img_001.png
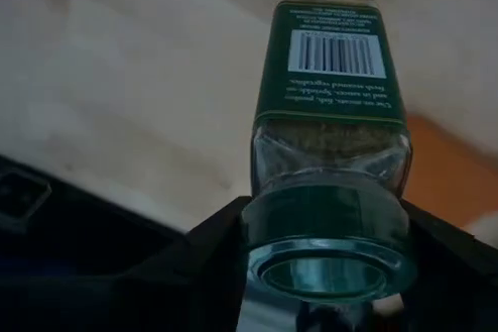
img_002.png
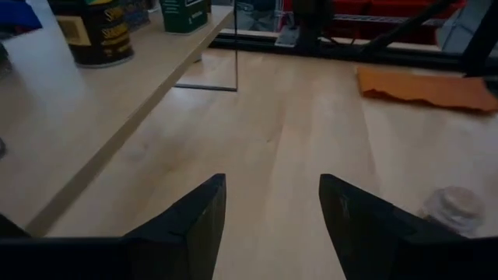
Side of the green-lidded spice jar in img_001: right.
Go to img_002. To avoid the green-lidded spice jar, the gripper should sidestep right.
